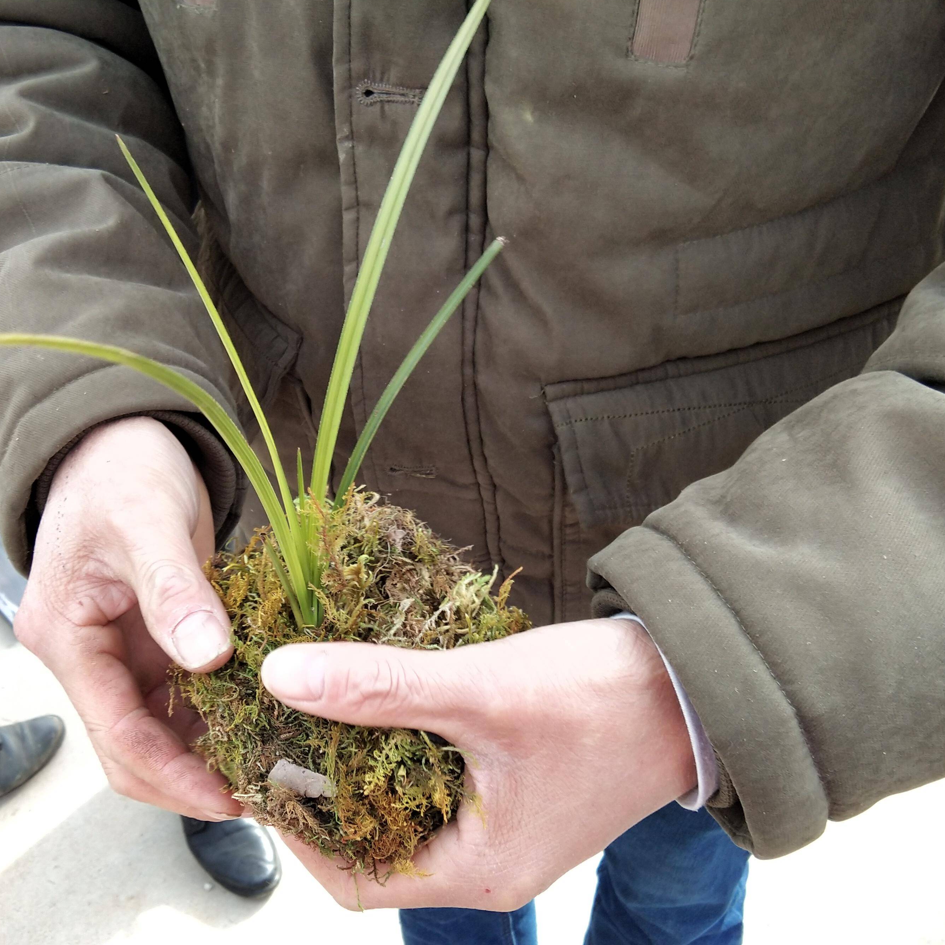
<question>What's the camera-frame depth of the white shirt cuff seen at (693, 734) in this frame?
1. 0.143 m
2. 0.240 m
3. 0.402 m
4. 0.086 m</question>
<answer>3</answer>
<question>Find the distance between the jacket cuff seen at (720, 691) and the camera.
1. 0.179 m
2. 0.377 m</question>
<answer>2</answer>
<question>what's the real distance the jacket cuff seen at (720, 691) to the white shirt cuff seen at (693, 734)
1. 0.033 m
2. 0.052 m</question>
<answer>1</answer>
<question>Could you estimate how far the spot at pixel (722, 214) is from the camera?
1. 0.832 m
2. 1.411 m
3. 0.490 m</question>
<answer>3</answer>
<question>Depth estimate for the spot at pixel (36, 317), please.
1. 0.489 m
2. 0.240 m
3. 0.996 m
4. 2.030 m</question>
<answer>1</answer>
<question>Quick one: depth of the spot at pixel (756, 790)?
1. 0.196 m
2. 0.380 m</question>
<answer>2</answer>
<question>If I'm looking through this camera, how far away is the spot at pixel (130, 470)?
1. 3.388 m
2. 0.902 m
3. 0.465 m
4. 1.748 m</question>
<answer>3</answer>
